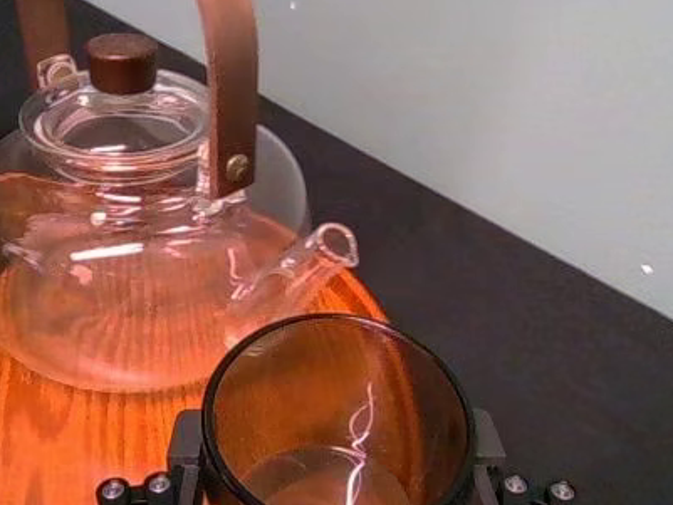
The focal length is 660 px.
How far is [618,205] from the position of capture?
1.135 ft

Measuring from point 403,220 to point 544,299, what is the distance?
0.095 meters

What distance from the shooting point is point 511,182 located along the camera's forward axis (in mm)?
390

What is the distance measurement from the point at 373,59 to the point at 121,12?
1.255 ft

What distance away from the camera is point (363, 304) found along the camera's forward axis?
0.299 metres

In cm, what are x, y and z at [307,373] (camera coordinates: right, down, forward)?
(-0.8, 3.5, 19.2)

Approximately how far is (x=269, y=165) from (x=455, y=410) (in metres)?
0.128

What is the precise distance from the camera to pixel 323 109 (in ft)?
1.624

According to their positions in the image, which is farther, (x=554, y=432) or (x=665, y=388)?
(x=665, y=388)

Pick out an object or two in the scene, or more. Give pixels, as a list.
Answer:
- glass (334, 432)

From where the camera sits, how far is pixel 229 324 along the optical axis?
0.243 meters

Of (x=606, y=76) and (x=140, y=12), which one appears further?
(x=140, y=12)

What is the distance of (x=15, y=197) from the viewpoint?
0.238 meters

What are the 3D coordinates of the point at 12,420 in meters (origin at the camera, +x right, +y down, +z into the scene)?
(-0.122, 0.063, 0.245)

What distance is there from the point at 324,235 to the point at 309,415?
5.6 centimetres

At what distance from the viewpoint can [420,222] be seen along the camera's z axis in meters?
0.393

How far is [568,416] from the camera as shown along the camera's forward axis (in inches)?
10.87

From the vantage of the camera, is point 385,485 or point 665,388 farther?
point 665,388
